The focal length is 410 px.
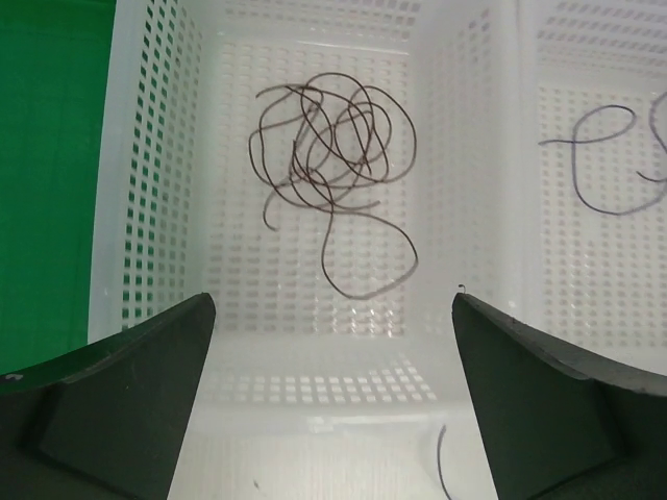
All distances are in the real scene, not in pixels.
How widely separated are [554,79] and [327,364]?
0.354 m

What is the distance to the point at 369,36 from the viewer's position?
36.3cm

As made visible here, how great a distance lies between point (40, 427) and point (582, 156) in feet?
1.519

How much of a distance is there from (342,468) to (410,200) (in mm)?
240

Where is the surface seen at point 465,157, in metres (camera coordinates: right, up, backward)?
(0.112, 0.082, -0.313)

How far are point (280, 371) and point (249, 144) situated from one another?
193 millimetres

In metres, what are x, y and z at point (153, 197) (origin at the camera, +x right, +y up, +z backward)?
(-0.115, 0.045, -0.277)

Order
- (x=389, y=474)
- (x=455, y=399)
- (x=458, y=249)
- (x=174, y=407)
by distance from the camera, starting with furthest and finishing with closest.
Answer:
(x=389, y=474)
(x=458, y=249)
(x=455, y=399)
(x=174, y=407)

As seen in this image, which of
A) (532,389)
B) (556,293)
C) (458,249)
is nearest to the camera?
(532,389)

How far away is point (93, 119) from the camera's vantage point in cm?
33.9

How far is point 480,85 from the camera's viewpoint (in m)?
0.302

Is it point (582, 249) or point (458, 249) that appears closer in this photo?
point (458, 249)

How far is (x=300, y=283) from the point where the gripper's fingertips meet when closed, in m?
0.197

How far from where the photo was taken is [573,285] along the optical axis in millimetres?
379

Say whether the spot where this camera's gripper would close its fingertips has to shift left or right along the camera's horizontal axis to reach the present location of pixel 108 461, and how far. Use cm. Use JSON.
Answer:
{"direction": "left", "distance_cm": 4.2}

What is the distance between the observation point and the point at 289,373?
0.944 feet

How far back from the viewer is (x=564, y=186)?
1.261 feet

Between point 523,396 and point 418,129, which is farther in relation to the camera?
point 418,129

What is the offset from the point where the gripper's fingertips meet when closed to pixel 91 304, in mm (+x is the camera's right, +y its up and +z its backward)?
(-131, -7, -85)

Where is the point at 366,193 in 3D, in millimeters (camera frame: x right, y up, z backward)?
(39, 61, -358)

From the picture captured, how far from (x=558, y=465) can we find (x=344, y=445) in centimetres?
29.4

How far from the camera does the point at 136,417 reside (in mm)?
94

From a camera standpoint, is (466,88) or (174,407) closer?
(174,407)

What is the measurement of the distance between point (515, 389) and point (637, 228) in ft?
1.332

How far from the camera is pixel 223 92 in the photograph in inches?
13.83

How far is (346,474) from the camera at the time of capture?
344mm

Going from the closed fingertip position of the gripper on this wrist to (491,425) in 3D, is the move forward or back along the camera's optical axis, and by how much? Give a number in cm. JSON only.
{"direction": "back", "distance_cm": 3.8}
